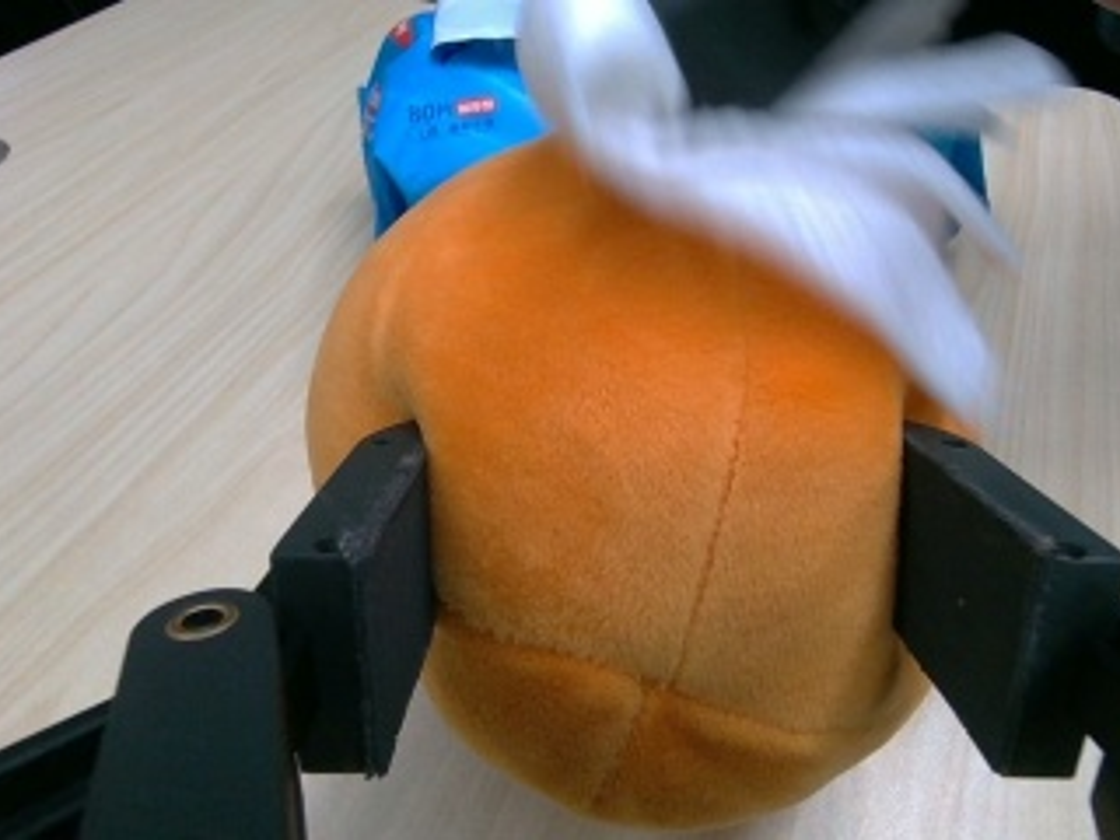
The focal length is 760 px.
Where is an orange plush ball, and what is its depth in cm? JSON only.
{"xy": [659, 411], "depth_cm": 7.9}
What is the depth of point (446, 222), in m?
0.092
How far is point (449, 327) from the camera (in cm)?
8.6
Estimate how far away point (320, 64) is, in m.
0.417
